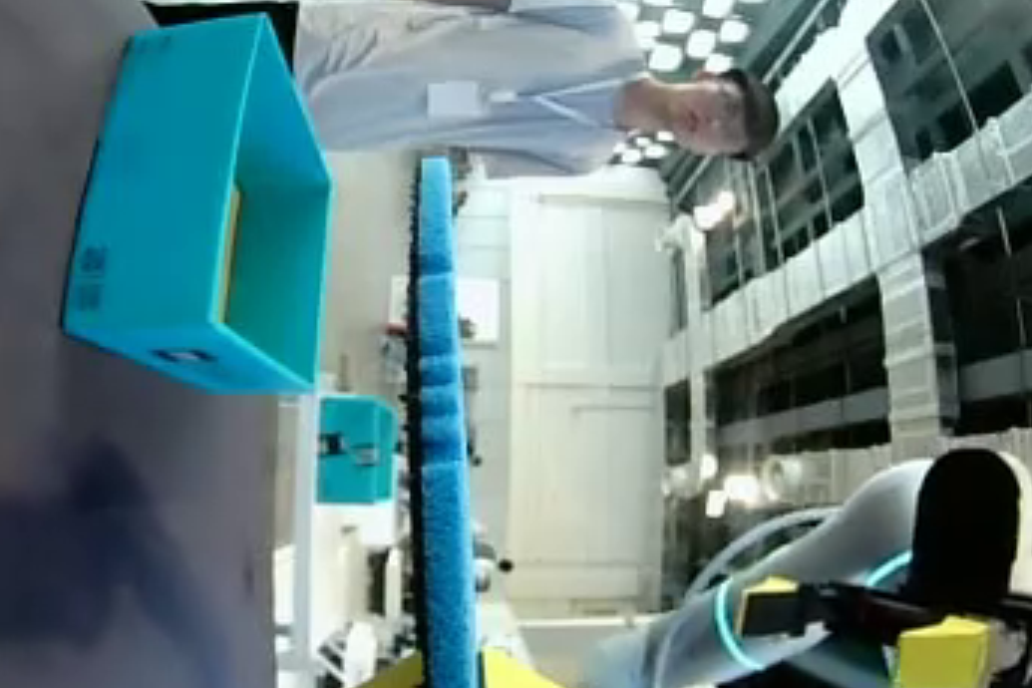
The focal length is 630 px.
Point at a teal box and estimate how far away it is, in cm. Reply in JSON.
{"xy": [354, 423], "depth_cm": 166.2}
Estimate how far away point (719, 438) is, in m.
7.17
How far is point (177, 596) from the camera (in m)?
0.66
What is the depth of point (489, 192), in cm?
754.9
